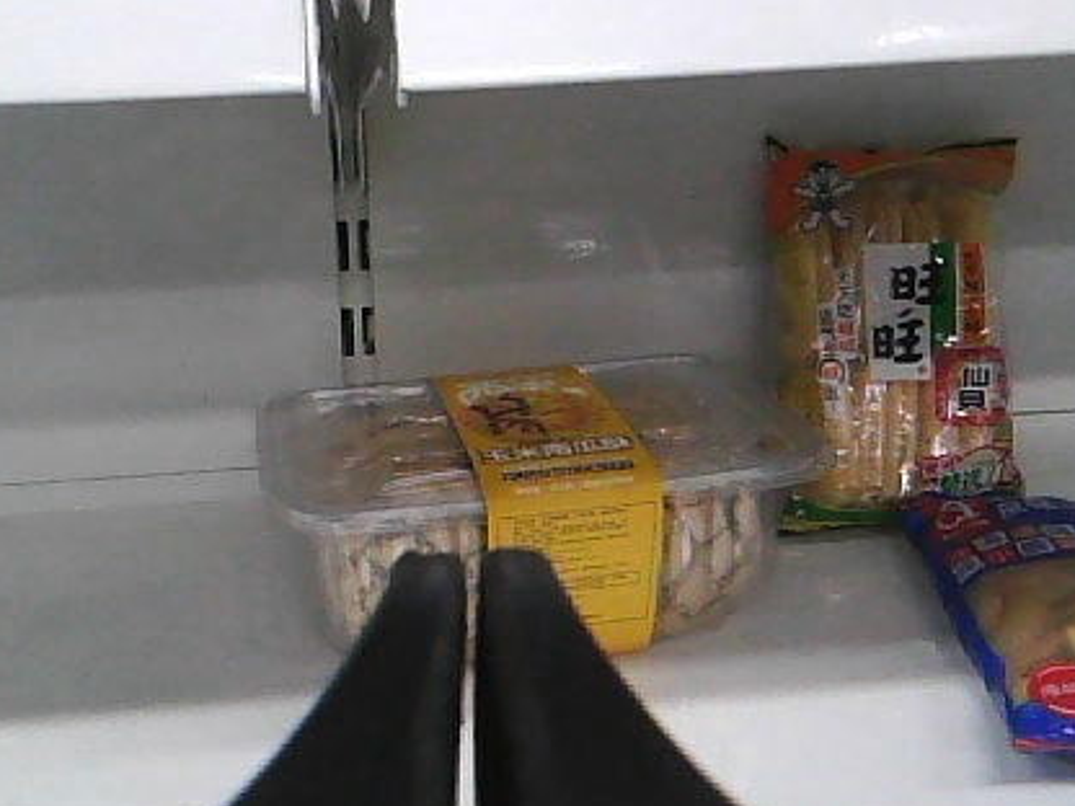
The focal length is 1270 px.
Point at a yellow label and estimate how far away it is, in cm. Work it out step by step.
Location: (567, 476)
Edge pixels: (489, 530), (661, 473)
Apparent size = sqrt((661 - 489)^2 + (530 - 473)^2) = 181 px
Actual size: about 7.3 cm
Depth = focal length * actual size / apparent size = 1270 * 7.3 / 181 = 51.2 cm
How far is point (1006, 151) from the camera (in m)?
0.677
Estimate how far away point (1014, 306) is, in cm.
74.5
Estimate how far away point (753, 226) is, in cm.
71.0
